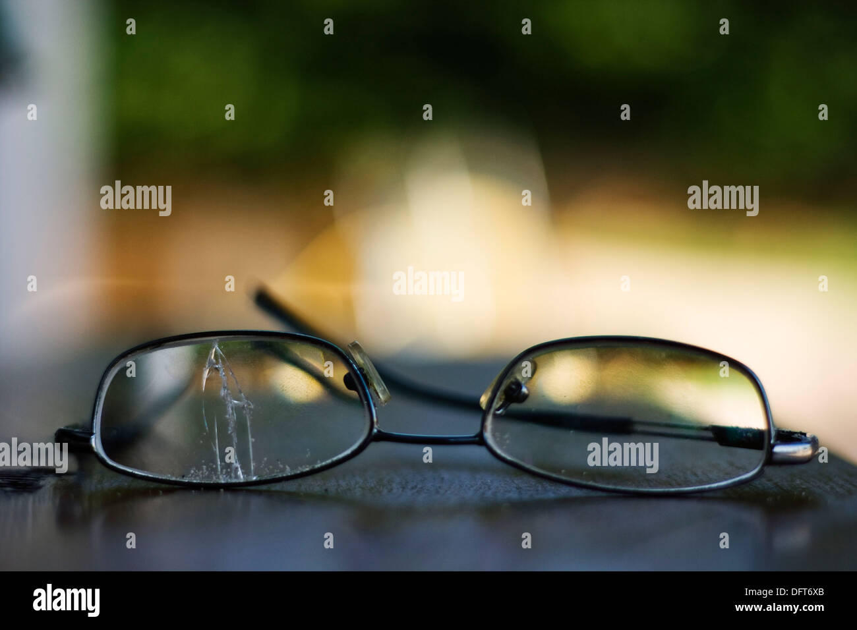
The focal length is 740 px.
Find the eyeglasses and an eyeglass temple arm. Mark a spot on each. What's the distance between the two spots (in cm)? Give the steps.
Eyeglasses: at (345, 393), depth ≈ 13.4 cm
Eyeglass temple arm: at (716, 433), depth ≈ 13.3 cm
Gap in the image plane ≈ 6.7 cm
Depth gap = 13.4 − 13.3 = 0.1 cm
Total distance = √(gap in the image plane² + depth gap²) = √(6.7² + 0.1²) = 6.7 cm
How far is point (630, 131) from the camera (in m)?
0.159
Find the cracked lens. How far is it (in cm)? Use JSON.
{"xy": [232, 410], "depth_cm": 13.2}
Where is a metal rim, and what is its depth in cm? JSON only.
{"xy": [633, 341], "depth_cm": 13.7}
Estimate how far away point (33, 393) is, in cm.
15.6
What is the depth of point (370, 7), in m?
0.158
